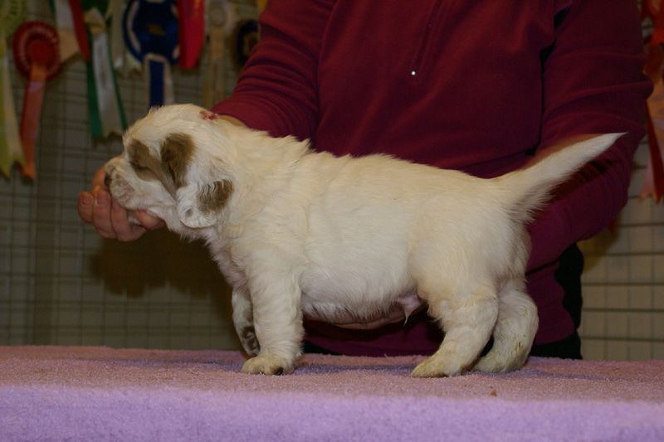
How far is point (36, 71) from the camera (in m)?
2.15
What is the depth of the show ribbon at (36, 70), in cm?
216.0
